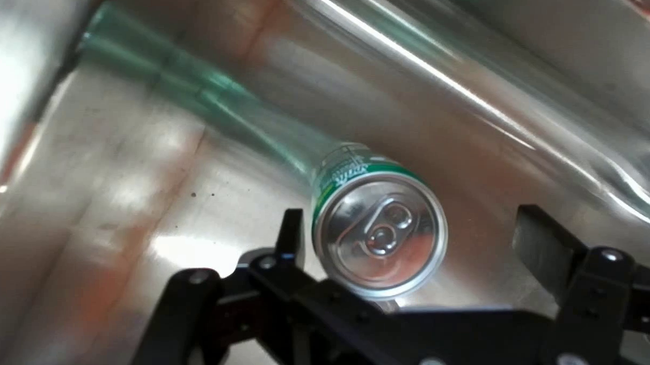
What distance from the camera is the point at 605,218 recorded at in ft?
0.663

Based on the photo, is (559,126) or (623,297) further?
(559,126)

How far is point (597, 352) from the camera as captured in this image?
0.235ft

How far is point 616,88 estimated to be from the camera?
0.615 feet

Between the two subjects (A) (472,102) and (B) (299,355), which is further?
(A) (472,102)

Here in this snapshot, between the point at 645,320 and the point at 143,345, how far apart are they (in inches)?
5.32

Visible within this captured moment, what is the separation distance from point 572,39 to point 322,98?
0.121 meters

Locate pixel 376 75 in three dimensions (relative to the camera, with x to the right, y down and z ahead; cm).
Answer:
(2.5, -5.1, 18.7)

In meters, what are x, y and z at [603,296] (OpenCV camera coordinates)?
(0.065, 0.027, 0.091)

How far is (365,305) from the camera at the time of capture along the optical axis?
90 millimetres

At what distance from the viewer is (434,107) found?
191 millimetres

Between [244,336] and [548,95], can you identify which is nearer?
[244,336]

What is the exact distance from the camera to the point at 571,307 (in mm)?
87

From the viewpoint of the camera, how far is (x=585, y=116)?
19.1cm

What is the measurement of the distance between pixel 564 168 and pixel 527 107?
3.9 centimetres

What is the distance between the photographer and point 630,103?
0.189 meters

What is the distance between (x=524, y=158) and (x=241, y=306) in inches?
6.20

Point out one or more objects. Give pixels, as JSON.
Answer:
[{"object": "can", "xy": [380, 236]}]
